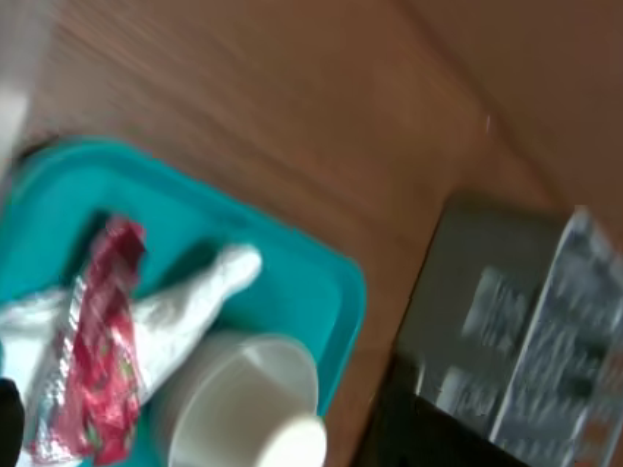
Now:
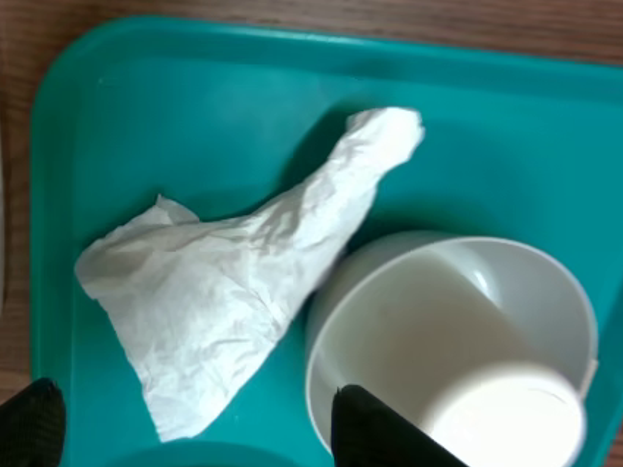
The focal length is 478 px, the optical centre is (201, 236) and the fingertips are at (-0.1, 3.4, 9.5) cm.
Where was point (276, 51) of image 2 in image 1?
[182, 192]
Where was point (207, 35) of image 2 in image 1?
[148, 169]
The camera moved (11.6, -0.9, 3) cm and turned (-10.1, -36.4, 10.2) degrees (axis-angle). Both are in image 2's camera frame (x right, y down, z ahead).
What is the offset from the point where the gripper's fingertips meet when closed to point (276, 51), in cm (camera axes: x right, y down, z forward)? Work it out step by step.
Match in image 1: (182, 192)
Lens distortion: small
Corrected for the turn = (182, 192) rotated by (10.1, 36.4, -10.2) degrees = (510, 57)
Shift in x = 510 - 276 = 234 px
Pixels from centre = 510 - 201 = 309 px
Depth = (focal length * move right - pixels from centre * move ahead) / shift = (478 * 11.6 - 309 * 3) / 234 = (5544.8 - 927) / 234 = 4617.8 / 234 = 19.7 cm
Right of the camera = (x - centre x) * depth / focal length = (276 - 201) * 19.7 / 478 = 3.1 cm
Down from the camera = (y - centre y) * depth / focal length = (51 - 236) * 19.7 / 478 = -7.6 cm
From the fingertips = (right, down, depth) - fingertips = (3.1, -7.6, 19.7) - (-0.1, 3.4, 9.5) = (3.2, -11.0, 10.2) cm
Is that point where the fingertips would close? no
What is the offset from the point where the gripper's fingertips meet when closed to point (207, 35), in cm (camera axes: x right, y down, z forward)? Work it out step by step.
Match in image 1: (148, 169)
Lens distortion: small
Corrected for the turn = (148, 169) rotated by (10.1, 36.4, -10.2) degrees = (458, 43)
Shift in x = 458 - 207 = 251 px
Pixels from centre = 458 - 201 = 257 px
Depth = (focal length * move right - pixels from centre * move ahead) / shift = (478 * 11.6 - 257 * 3) / 251 = (5544.8 - 771) / 251 = 4773.8 / 251 = 19.0 cm
Right of the camera = (x - centre x) * depth / focal length = (207 - 201) * 19.0 / 478 = 0.2 cm
Down from the camera = (y - centre y) * depth / focal length = (35 - 236) * 19.0 / 478 = -8.0 cm
From the fingertips = (right, down, depth) - fingertips = (0.2, -8.0, 19.0) - (-0.1, 3.4, 9.5) = (0.3, -11.4, 9.5) cm
Is that point where the fingertips would close? no
